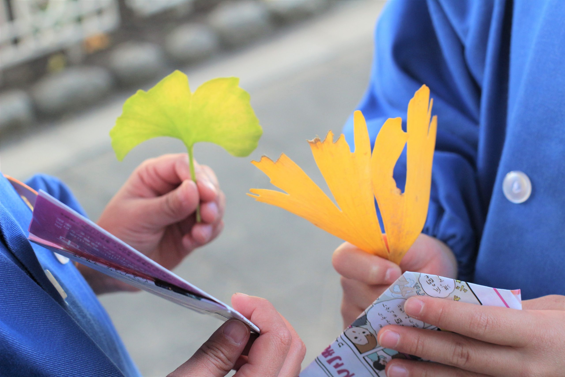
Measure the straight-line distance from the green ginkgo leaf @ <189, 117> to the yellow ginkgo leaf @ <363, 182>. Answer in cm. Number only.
10.8

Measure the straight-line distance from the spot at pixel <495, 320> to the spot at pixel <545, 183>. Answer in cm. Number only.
10.8

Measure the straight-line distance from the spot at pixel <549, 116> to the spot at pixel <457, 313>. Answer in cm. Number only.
13.8

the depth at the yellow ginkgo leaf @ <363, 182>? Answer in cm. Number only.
41.1

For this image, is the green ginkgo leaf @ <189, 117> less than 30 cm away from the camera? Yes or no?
no

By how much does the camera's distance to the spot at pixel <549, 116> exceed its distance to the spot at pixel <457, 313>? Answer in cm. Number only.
6.2

